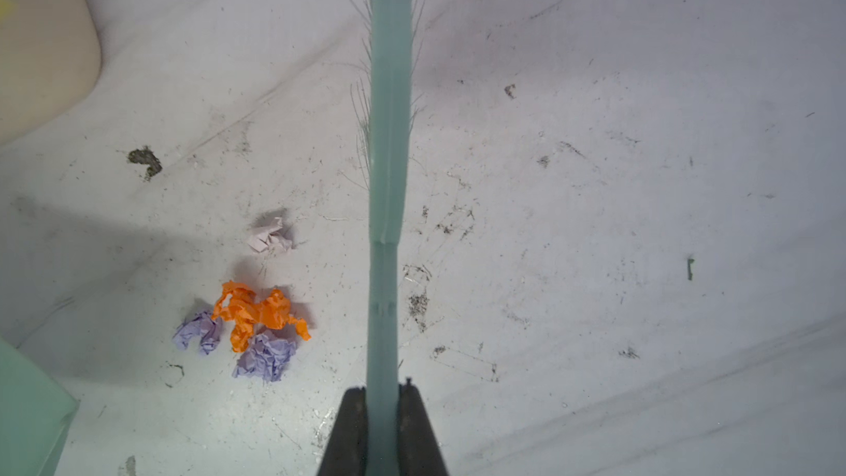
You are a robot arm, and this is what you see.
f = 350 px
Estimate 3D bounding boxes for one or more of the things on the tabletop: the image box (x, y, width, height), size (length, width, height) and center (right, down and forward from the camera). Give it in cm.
- orange crumpled paper: [211, 281, 100, 72]; [6.3, 5.1, 2.7]; [-12.6, 5.4, 26.4] cm
- purple crumpled paper: [233, 331, 64, 51]; [4.2, 3.3, 2.1]; [-12.3, 8.6, 27.0] cm
- white crumpled paper: [248, 217, 45, 37]; [3.0, 2.4, 1.7]; [-12.0, 0.0, 26.5] cm
- purple crumpled paper: [173, 309, 46, 46]; [2.9, 2.7, 1.8]; [-17.7, 7.2, 26.9] cm

